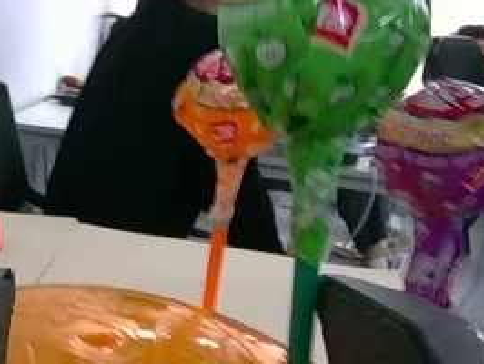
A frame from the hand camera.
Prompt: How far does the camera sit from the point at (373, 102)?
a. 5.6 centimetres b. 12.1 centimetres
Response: b.

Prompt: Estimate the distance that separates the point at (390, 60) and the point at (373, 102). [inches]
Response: 0.3 inches

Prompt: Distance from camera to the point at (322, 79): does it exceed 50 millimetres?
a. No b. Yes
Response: b.

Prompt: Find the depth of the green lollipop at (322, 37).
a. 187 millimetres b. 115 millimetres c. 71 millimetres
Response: b.

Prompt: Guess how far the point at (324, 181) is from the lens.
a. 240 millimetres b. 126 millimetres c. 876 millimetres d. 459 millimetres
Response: b.

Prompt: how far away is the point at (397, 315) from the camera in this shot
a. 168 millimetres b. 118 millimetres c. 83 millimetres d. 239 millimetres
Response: c.

